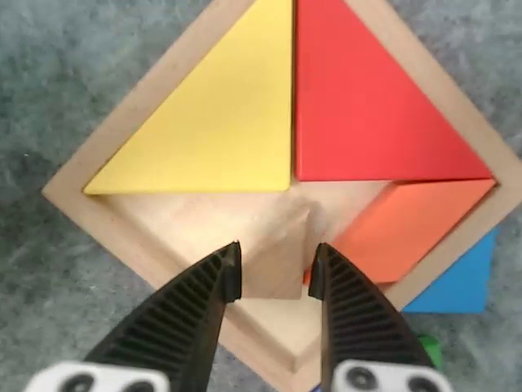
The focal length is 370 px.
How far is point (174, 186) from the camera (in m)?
0.125
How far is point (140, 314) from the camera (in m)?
0.090
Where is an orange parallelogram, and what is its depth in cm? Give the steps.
Location: (400, 229)
Edges: (387, 186), (440, 240)
Size in the image = √((440 - 387)² + (240 - 186)²) = 76 px
Real size ≈ 2.6 cm
Depth = focal length · real size / size in the image = 370 · 2.6 / 76 = 12.7 cm
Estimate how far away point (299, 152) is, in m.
0.124
